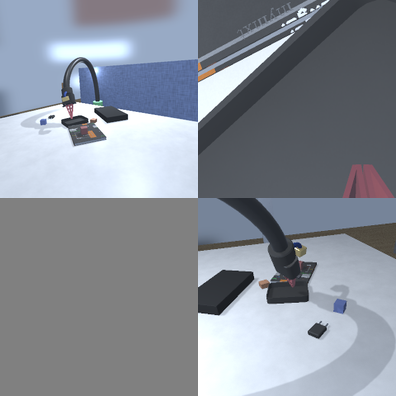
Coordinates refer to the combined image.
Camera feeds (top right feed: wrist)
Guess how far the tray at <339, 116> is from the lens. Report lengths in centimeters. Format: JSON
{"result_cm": 13.6}
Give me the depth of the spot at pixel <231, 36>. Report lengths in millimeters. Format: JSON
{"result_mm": 144}
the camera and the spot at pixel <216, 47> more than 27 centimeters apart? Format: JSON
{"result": false}
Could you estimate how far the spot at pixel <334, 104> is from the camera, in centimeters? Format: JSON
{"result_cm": 13.7}
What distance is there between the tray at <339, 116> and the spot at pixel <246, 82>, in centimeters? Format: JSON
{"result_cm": 3.6}
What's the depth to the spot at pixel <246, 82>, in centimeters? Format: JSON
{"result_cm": 12.8}
